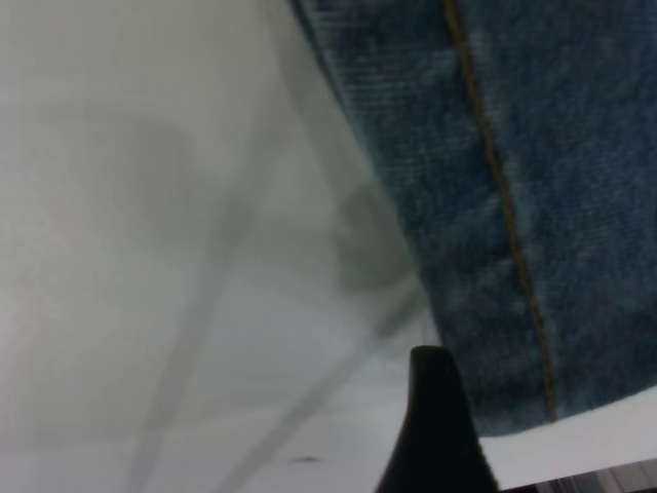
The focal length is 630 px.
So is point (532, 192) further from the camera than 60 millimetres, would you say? Yes
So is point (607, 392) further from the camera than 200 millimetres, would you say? No
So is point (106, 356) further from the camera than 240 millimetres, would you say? No
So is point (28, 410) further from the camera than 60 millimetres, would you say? Yes
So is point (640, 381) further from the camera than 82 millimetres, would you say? Yes
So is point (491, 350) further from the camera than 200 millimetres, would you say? No
